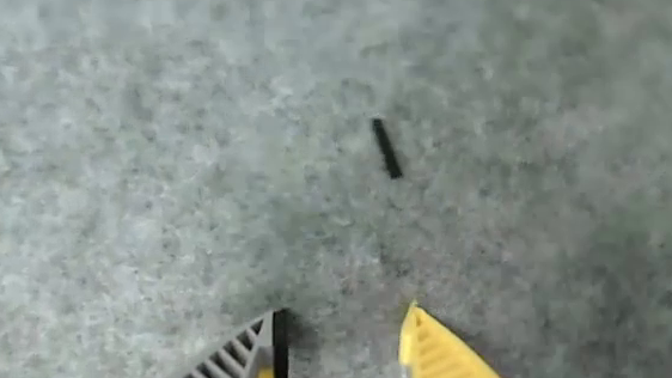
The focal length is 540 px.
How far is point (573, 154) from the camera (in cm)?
10.7
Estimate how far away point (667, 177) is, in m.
0.108
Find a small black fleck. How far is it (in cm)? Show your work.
Position in the image: (384, 147)
Edge pixels: (376, 118), (396, 178)
Apparent size = √((396 - 376)² + (178 - 118)²) = 63 px
Real size ≈ 1.2 cm
Depth = focal length × real size / apparent size = 540 × 1.2 / 63 = 10.3 cm
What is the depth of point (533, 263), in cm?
11.3
